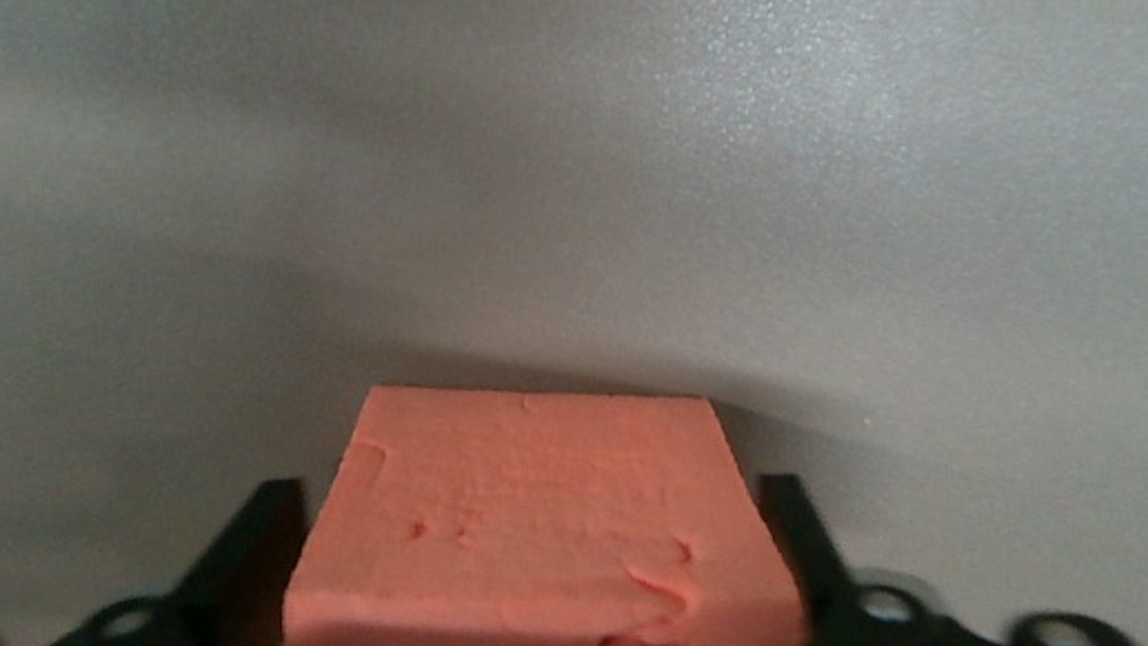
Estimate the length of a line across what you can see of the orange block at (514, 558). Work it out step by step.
Real span ≈ 6.3 cm
Endpoints: (303, 558), (780, 558)
Apparent span = 780 − 303 = 477 px
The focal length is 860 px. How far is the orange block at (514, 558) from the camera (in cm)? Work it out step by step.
Distance = focal length × real span / apparent span = 860 × 6.3 / 477 = 11.4 cm
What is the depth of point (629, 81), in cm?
14.5
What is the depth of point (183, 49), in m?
0.140
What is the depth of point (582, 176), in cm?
14.8
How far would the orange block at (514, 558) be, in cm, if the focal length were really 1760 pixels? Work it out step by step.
Distance = focal length × real span / apparent span = 1760 × 6.3 / 477 = 23.2 cm
